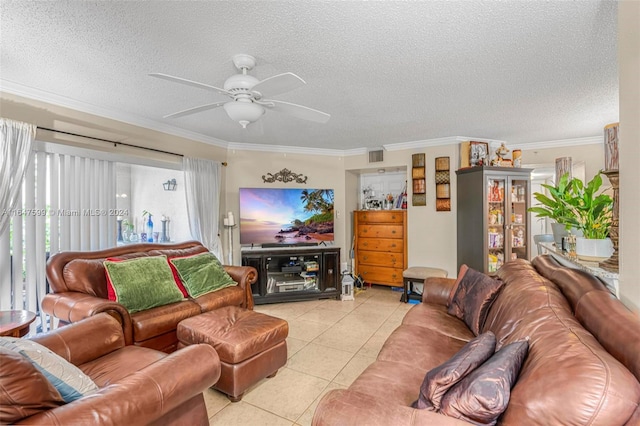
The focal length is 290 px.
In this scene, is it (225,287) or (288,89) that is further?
(225,287)

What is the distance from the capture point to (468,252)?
404 centimetres

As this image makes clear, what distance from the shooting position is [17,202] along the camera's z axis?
7.98ft

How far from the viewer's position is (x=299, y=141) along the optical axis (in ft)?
14.5

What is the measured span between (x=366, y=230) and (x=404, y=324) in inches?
113

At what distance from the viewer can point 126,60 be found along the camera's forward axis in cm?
206

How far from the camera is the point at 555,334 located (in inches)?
43.8

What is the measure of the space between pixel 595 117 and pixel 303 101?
331 cm

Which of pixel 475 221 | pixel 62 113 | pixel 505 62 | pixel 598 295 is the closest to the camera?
pixel 598 295

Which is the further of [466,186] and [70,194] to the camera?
[466,186]

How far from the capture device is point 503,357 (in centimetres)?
107

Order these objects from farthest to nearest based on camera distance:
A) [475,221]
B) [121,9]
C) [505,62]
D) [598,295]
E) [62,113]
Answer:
[475,221], [62,113], [505,62], [121,9], [598,295]

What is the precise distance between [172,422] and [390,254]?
3884 mm

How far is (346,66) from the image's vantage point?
7.02ft

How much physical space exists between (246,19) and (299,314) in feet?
10.4

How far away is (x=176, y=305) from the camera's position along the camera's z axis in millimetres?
2609

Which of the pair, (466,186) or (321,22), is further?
(466,186)

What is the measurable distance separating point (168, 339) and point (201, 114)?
229 centimetres

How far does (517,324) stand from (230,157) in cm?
413

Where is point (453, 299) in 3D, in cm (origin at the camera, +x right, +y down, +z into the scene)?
(110, 71, 240)

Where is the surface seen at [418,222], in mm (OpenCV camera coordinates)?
(1536, 148, 4547)

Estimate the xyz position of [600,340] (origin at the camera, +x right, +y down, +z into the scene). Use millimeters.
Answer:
(1012, 460, 1052)

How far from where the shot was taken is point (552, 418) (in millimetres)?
808
